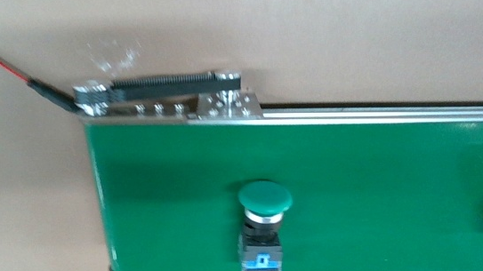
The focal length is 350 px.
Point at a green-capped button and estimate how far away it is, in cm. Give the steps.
Position in the image: (264, 197)
Endpoints: (238, 198), (292, 198)
Size in pixels = 292 - 238 = 54 px
Real size: about 4.1 cm
Distance = focal length * real size / size in pixels = 350 * 4.1 / 54 = 26.6 cm
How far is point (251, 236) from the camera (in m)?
0.274
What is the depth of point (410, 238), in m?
0.289
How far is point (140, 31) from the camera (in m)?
0.288
